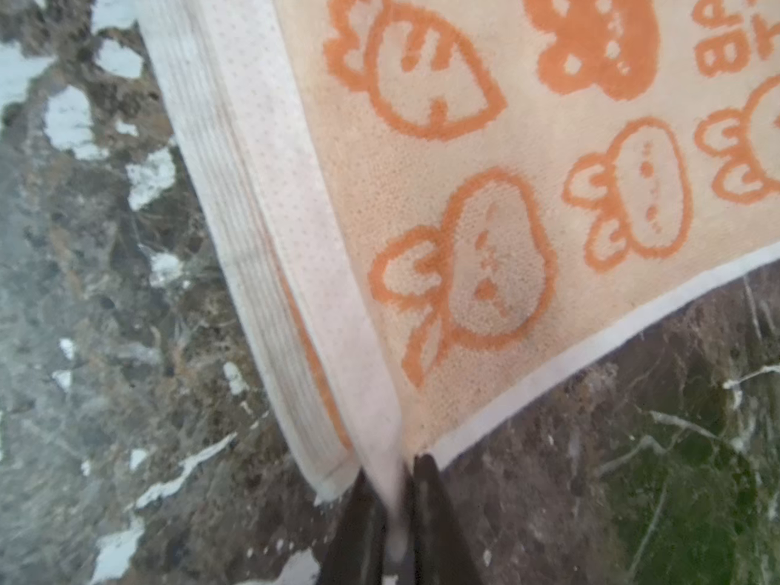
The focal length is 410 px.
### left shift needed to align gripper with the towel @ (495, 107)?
no

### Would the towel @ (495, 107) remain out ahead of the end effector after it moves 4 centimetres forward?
yes

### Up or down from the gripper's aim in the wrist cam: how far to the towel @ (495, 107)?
Approximately 6.6 centimetres up.

